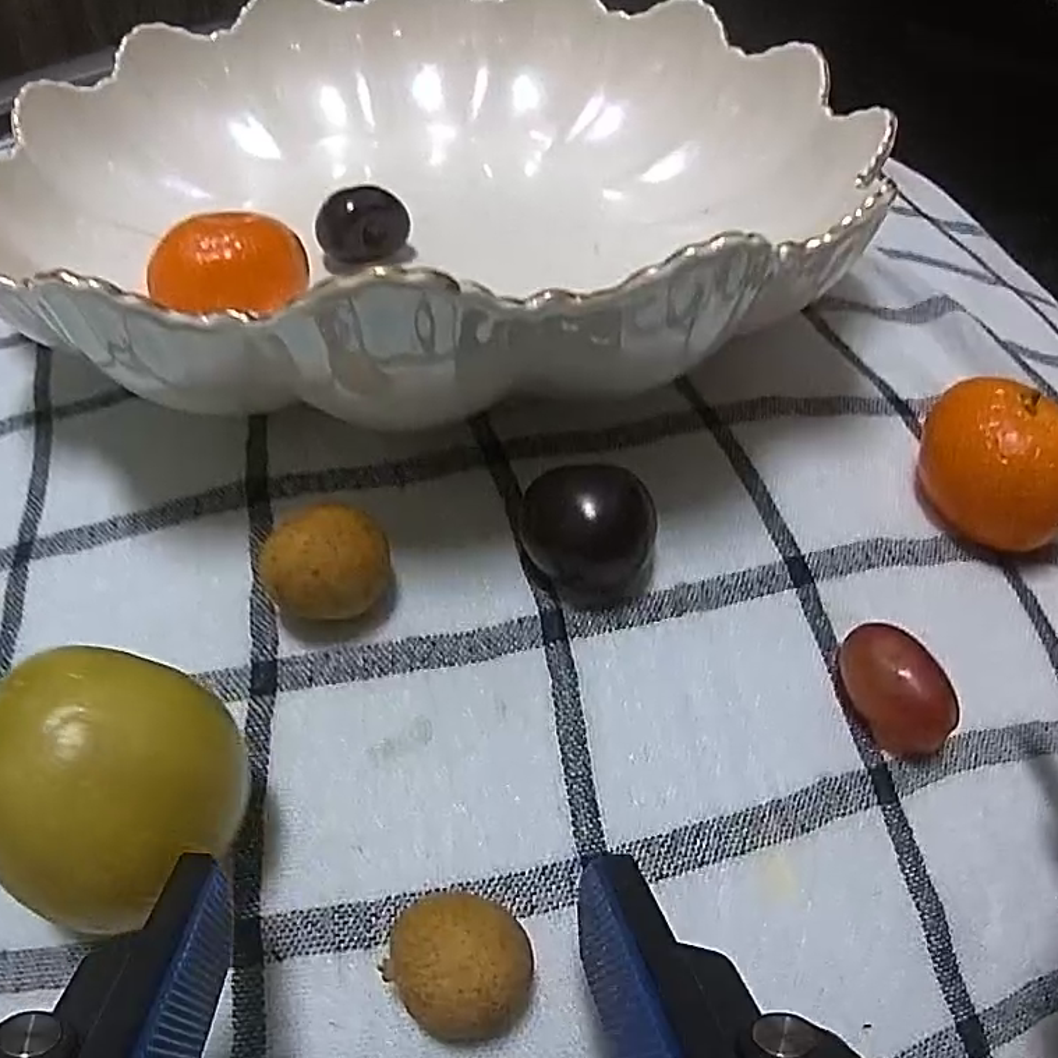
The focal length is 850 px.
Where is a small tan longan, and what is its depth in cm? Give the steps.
Location: (460, 963)
Edges: (401, 1005), (521, 926)
Size in the image = √((521 - 401)² + (1005 - 926)²) = 144 px
Physical size ≈ 2.2 cm
Distance from the camera = focal length · physical size / size in the image = 850 · 2.2 / 144 = 13.0 cm
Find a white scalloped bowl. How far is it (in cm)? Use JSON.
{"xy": [485, 113], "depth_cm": 29.6}
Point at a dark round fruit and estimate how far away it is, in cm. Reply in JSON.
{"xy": [363, 225], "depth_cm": 23.0}
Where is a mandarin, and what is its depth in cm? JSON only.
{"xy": [1004, 464], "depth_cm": 15.8}
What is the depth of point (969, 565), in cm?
17.5
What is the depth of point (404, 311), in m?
0.135
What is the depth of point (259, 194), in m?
0.284
